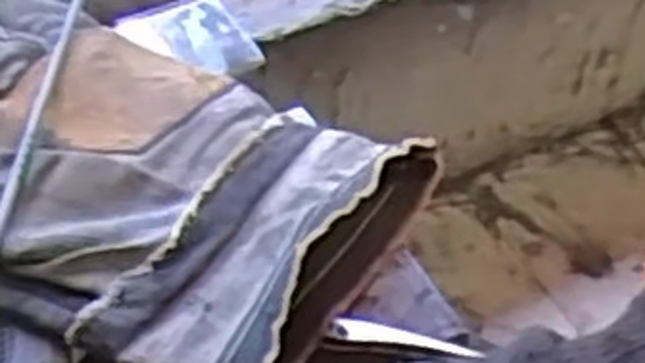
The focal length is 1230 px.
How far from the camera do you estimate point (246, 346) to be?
1.241 feet

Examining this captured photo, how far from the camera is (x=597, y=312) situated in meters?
1.50

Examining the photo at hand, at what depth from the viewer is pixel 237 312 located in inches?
15.46

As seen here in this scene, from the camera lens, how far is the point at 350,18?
129.7 cm

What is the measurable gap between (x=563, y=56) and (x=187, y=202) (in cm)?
122.1

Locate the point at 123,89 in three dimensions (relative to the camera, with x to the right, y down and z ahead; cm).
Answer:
(-7.5, -3.5, 46.8)

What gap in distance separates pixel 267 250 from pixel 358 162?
0.07 meters

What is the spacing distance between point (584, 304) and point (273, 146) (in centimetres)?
112.0

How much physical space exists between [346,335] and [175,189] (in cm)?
7.9

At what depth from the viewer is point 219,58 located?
0.52 meters

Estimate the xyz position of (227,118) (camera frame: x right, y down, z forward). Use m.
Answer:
(-0.036, -0.024, 0.461)

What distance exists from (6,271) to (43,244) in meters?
0.01

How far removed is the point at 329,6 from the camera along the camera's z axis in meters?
1.27

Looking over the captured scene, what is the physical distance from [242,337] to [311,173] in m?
0.09

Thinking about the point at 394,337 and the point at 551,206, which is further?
the point at 551,206

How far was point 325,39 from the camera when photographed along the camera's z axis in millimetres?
1299

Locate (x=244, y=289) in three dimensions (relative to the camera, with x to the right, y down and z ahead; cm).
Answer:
(-2.5, 3.5, 40.0)

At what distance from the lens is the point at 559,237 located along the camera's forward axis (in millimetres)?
1590

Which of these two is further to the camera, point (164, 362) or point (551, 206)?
point (551, 206)

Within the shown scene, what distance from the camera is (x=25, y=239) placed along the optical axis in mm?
400
